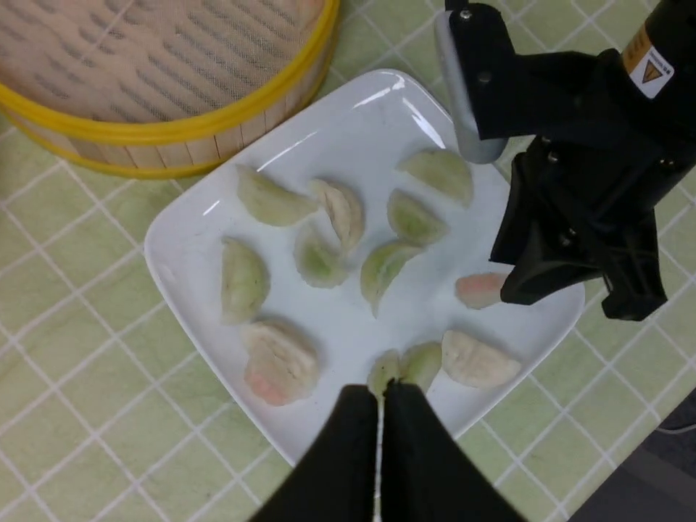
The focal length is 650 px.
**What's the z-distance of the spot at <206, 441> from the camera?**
It's roughly 16.4 in from the lens.

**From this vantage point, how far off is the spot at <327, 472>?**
It's roughly 3.3 in from the lens.

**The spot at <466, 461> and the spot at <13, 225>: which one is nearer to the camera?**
Going with the spot at <466, 461>.

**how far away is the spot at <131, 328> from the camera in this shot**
Roughly 16.9 in from the viewpoint.

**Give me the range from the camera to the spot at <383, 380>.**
Estimated at 16.5 in.

